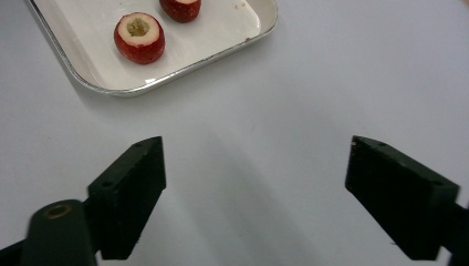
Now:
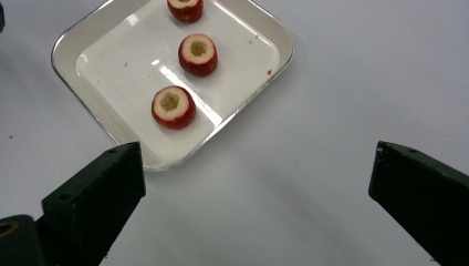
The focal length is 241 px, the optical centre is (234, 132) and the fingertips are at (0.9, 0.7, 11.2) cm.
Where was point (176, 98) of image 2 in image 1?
[146, 28]
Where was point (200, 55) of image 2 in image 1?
out of view
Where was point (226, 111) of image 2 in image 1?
[195, 59]
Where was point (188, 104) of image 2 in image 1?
[158, 36]
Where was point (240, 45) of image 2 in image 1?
[225, 7]
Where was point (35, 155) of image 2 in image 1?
out of view
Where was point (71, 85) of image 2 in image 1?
out of view
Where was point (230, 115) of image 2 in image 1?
[198, 62]
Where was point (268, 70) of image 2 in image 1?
[246, 37]
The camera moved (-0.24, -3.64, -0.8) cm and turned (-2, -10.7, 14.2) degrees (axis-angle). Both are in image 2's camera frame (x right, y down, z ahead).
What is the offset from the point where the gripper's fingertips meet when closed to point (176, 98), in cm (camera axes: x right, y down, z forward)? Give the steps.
In image 1: (146, 28)
Lens distortion: small
Corrected for the turn = (146, 28) rotated by (2, 10.7, -14.2) degrees = (171, 43)
Parallax in y = 43 - 98 = -55 px
Pixels from centre = 43 - 132 = -89 px
Depth = (focal length * move down - pixels from centre * move ahead) / parallax = (241 * (-3.64) - (-89) * (-0.8)) / (-55) = (-877.24 - 71.2) / (-55) = -948.44 / (-55) = 17.2 cm
Right of the camera = (x - centre x) * depth / focal length = (176 - 234) * 17.2 / 241 = -4.1 cm
Down from the camera = (y - centre y) * depth / focal length = (98 - 132) * 17.2 / 241 = -2.4 cm
From the fingertips = (right, down, depth) - fingertips = (-4.1, -2.4, 17.2) - (0.9, 0.7, 11.2) = (-5.0, -3.1, 6.0) cm
Would closing now pinch that exact spot? no
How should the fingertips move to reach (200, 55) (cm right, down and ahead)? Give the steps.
In image 1: out of view, so can't triangulate
Depth ~ 17.8 cm
Right of the camera = (x - centre x) * depth / focal length = (200 - 234) * 17.8 / 241 = -2.5 cm
Down from the camera = (y - centre y) * depth / focal length = (55 - 132) * 17.8 / 241 = -5.7 cm
From the fingertips = (right, down, depth) - fingertips = (-2.5, -5.7, 17.8) - (0.9, 0.7, 11.2) = (-3.4, -6.4, 6.6) cm
Would closing now pinch that exact spot? no
